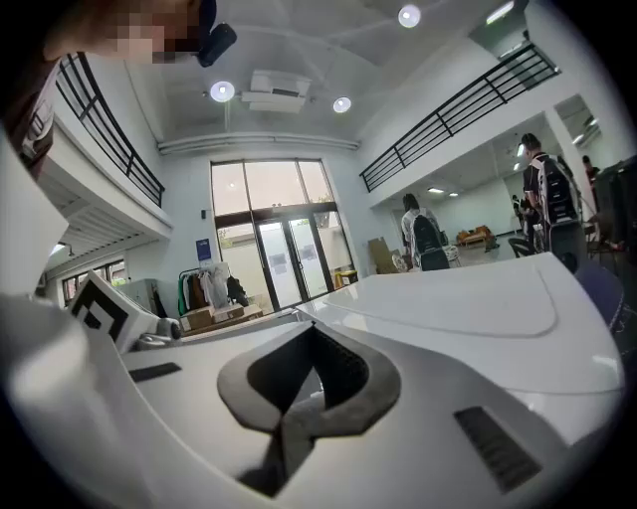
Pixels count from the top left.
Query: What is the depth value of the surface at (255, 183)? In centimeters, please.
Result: 402.8 centimeters
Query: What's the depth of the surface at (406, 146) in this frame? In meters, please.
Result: 3.341 meters
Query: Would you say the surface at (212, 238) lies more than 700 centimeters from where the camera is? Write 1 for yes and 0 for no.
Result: 0
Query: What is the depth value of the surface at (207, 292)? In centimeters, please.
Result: 247.3 centimeters
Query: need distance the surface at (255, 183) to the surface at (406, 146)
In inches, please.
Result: 175.7 inches
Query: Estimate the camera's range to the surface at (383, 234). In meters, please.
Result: 5.195 meters
